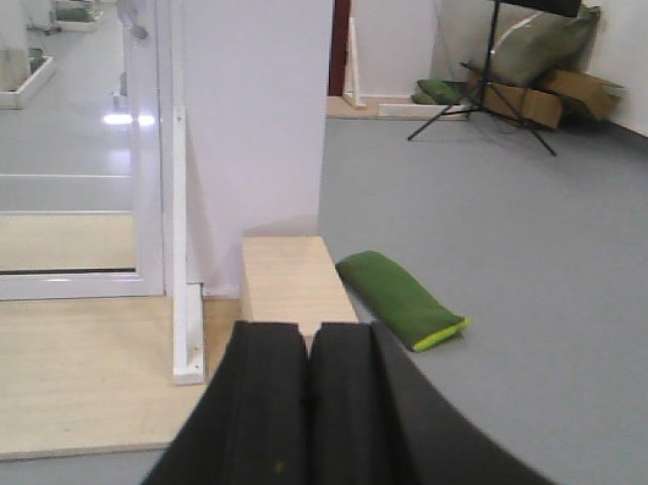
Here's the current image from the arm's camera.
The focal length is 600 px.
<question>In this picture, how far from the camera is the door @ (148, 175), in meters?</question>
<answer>1.560 meters</answer>
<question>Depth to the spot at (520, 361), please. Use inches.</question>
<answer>69.1 inches</answer>
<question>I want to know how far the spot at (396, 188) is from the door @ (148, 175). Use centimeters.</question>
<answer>153.4 centimeters</answer>
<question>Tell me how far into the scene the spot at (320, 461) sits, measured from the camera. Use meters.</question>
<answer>0.094 meters</answer>
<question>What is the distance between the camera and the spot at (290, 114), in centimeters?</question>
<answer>162.5 centimeters</answer>
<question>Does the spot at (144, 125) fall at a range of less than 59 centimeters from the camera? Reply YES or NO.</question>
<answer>NO</answer>
